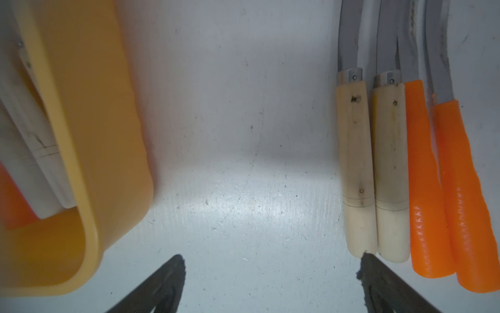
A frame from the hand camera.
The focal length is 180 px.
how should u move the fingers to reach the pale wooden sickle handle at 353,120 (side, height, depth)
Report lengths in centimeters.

Right 6.1 centimeters, up 5.8 centimeters and forward 5.5 centimeters

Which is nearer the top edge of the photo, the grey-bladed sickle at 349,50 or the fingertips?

The grey-bladed sickle at 349,50

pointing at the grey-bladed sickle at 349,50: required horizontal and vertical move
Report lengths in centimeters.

Right 5.9 centimeters and up 9.7 centimeters

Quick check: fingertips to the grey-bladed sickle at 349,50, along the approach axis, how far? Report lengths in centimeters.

7.5 centimeters

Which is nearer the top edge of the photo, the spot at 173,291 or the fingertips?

The fingertips

